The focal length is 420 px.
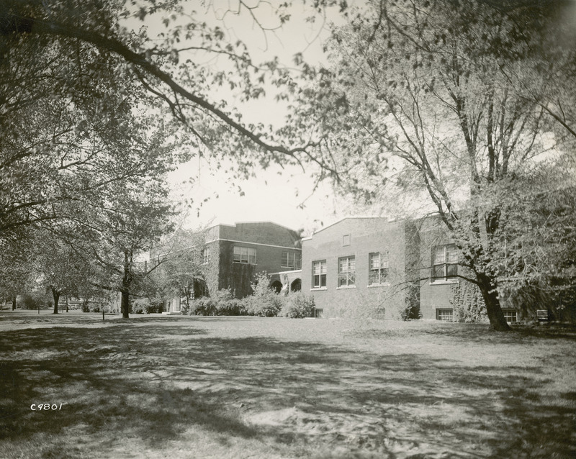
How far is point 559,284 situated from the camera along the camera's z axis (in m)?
15.1

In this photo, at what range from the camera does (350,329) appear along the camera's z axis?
17.1 meters

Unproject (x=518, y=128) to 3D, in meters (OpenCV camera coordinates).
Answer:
(7.60, -3.33, 13.96)

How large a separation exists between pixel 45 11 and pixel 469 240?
38.8 ft

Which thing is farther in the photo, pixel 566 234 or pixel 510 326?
pixel 510 326

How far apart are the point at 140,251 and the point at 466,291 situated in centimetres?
1761

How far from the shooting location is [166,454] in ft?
13.0

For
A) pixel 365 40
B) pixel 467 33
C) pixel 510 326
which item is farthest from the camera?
pixel 510 326

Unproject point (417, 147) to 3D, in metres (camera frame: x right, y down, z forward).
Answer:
(4.55, -2.90, 14.94)

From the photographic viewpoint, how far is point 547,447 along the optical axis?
3.98 m

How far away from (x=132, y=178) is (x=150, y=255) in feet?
67.0

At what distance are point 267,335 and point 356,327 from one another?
3.66 metres

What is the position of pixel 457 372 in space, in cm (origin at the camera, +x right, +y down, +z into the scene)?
(299, 252, 748)

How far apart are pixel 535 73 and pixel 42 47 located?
923cm

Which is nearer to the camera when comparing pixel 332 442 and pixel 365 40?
pixel 332 442

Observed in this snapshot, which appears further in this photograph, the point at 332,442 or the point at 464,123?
the point at 464,123

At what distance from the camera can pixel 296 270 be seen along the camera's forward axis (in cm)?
3859

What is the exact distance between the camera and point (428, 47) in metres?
8.43

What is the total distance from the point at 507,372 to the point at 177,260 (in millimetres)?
27639

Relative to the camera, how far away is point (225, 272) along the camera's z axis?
43781 mm

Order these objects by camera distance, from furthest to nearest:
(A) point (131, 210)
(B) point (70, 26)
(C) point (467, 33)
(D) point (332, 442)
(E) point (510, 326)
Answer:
1. (E) point (510, 326)
2. (A) point (131, 210)
3. (C) point (467, 33)
4. (B) point (70, 26)
5. (D) point (332, 442)

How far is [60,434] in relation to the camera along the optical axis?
15.1ft

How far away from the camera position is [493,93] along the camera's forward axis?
12.4m
